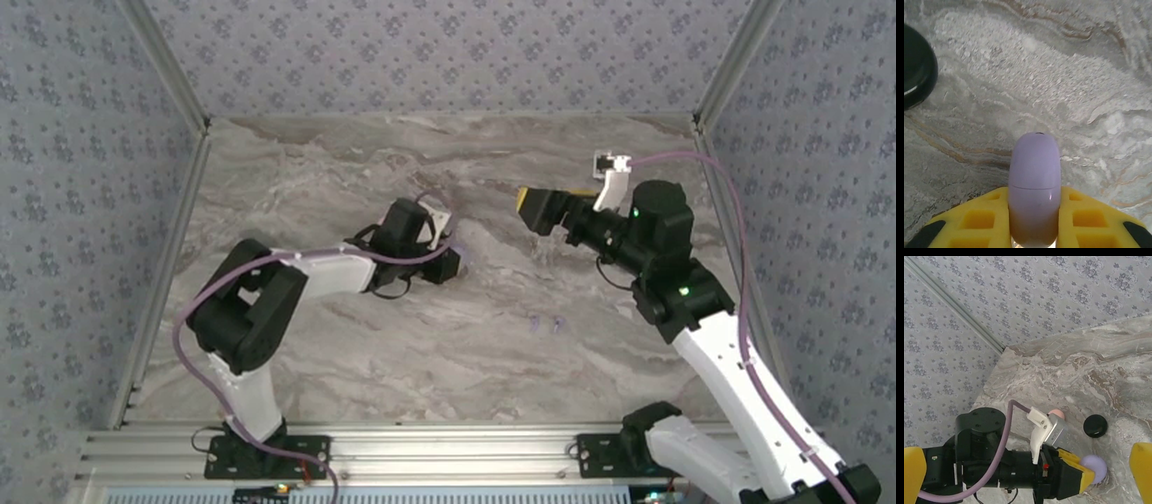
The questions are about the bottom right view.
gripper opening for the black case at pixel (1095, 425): 48 mm
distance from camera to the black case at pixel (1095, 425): 417 mm
